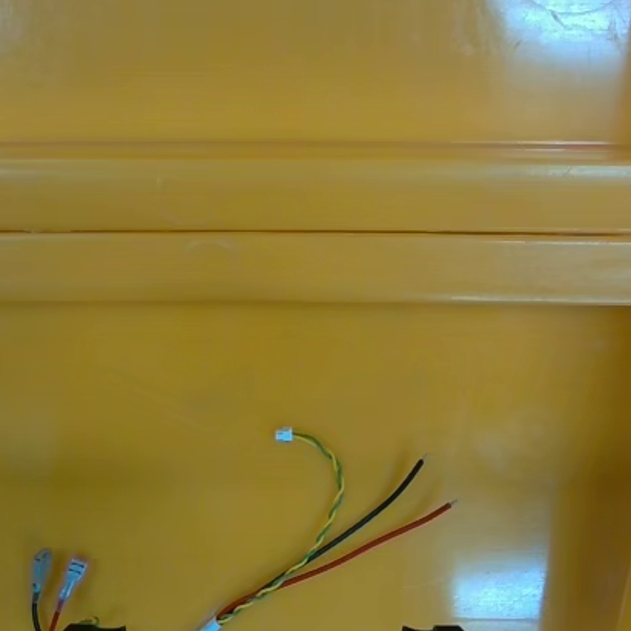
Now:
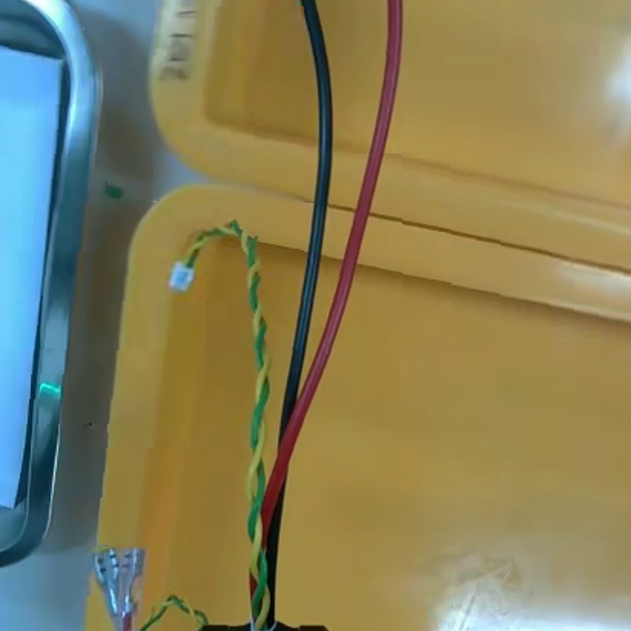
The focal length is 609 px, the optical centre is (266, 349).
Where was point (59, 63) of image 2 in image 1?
out of view
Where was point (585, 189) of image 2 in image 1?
[177, 131]
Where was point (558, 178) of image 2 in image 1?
[138, 125]
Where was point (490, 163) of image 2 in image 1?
[47, 125]
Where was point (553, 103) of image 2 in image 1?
[95, 29]
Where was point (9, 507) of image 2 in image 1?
out of view
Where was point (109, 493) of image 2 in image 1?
out of view
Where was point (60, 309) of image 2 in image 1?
out of view
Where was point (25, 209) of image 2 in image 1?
out of view
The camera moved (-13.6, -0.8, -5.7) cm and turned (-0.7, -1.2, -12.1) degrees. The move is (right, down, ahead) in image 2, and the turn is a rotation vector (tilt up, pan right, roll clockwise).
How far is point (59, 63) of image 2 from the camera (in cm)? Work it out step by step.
Same point in image 1: out of view, so can't triangulate
Depth ≈ 24.1 cm
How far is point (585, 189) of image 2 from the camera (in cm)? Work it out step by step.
Same point in image 1: (177, 131)
Lens distortion: small
Without the rotation = (177, 131) rotated by (0.7, 1.2, 12.1) degrees = (238, 111)
Parallax in x = 238 − 585 = -347 px
Pixels from centre = 238 − 266 = -28 px
Depth = (focal length × move right − pixels from centre × move ahead) ÷ parallax = (609 × (-13.6) − (-28) × (-5.7)) ÷ (-347) = (-8282.4 − 159.6) ÷ (-347) = -8442 ÷ (-347) = 24.3 cm
